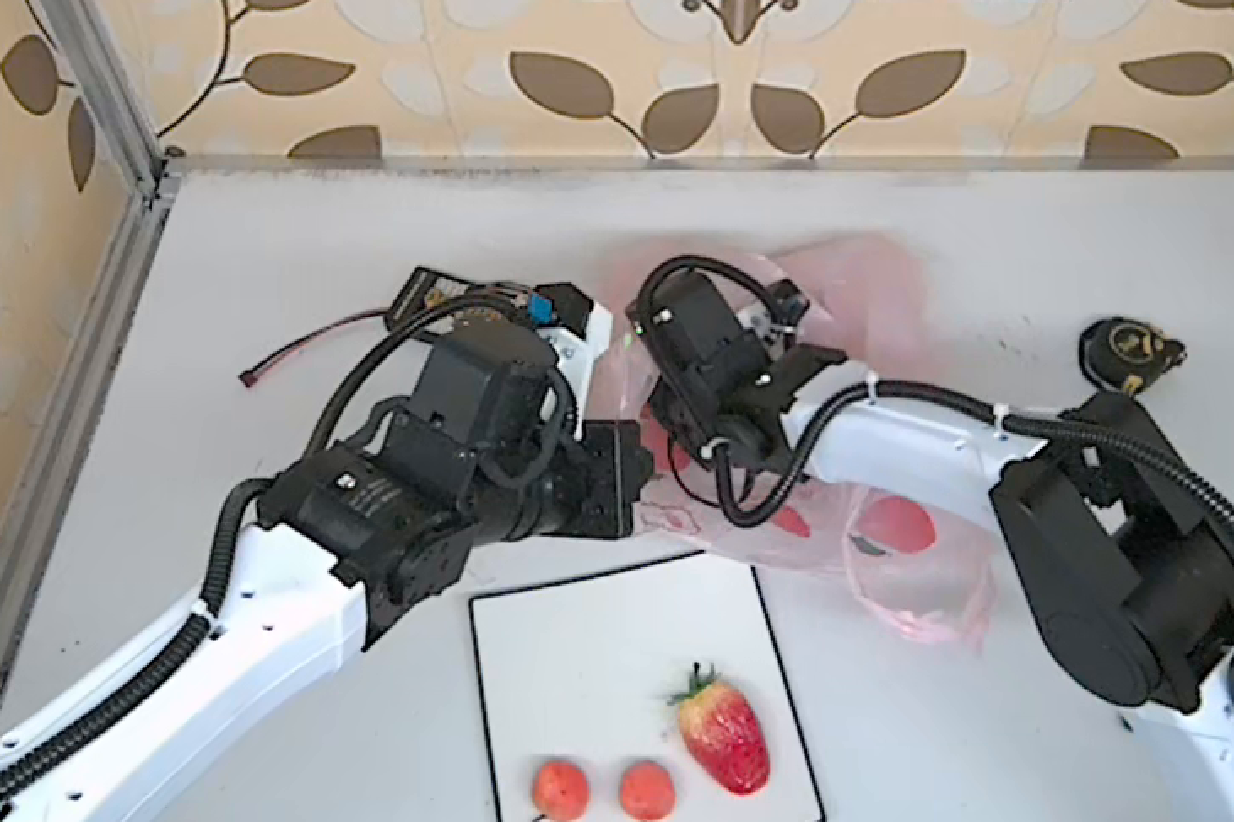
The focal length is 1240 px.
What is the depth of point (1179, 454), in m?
0.606
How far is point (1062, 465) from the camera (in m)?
0.614
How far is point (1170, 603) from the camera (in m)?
0.591
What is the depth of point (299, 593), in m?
0.524
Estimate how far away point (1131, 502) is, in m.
0.630
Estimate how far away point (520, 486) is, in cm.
65.8
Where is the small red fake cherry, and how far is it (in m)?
(647, 789), 0.815 m
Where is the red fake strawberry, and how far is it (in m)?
(726, 738), 0.828 m
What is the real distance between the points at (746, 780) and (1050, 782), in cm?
21.4
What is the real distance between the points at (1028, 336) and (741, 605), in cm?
37.2
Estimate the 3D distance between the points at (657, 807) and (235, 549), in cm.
40.0
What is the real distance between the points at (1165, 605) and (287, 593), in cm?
40.4
